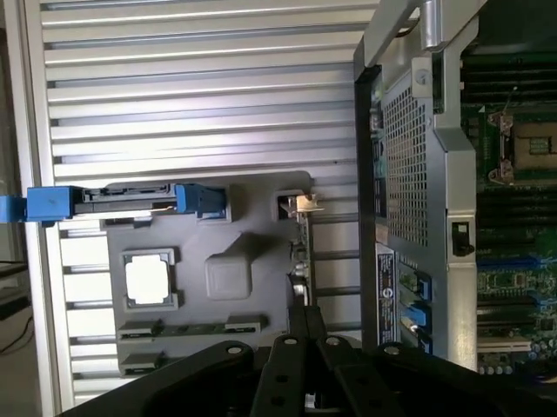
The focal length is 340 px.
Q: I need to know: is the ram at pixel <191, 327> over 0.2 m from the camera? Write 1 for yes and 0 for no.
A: 1
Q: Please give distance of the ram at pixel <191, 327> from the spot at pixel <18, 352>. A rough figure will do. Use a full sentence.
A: A straight line from the ram at pixel <191, 327> to the spot at pixel <18, 352> would be 1.34 m long.
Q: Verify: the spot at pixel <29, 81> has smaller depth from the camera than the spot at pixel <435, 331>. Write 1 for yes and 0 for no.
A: 0
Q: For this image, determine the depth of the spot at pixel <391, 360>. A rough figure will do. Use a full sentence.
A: The spot at pixel <391, 360> lies at roughly 0.10 m from the camera.
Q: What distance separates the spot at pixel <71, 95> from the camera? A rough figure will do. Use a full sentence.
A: The range from the camera to the spot at pixel <71, 95> is 0.37 m.
